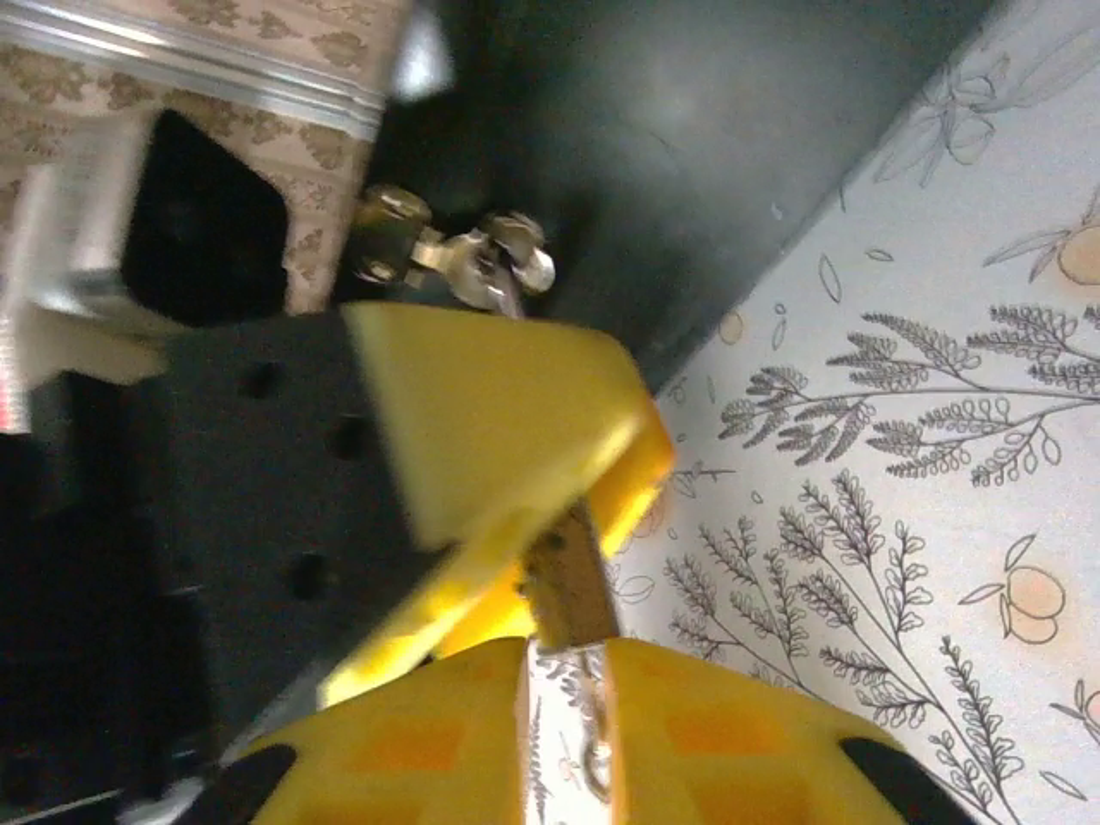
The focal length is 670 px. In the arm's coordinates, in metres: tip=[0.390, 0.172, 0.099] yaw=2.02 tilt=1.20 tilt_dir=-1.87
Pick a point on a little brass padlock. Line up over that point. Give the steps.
Little brass padlock: at (569, 585)
Going straight down, the gripper lands at: (563, 667)
Offset right in the image ≈ 0.000 m
Offset up in the image ≈ 0.011 m
Image right, in the arm's axes = (cos(yaw), sin(yaw)) = (cos(2.02), sin(2.02)) = (-0.434, 0.901)
Image up, in the arm's axes = (-sin(yaw), cos(yaw)) = (-0.901, -0.434)
Move = offset right × image right + offset up × image up = 0.000 × (-0.434, 0.901) + 0.011 × (-0.901, -0.434) = (-0.010, -0.005) m
Target = tip + move = (0.390, 0.172) + (-0.010, -0.005) = (0.380, 0.167) m
Distance to move = √((-0.010)² + (-0.005)²) = 0.011 m
Lined up before moving (within 0.02 m)? 0.011 < 0.02, so yes
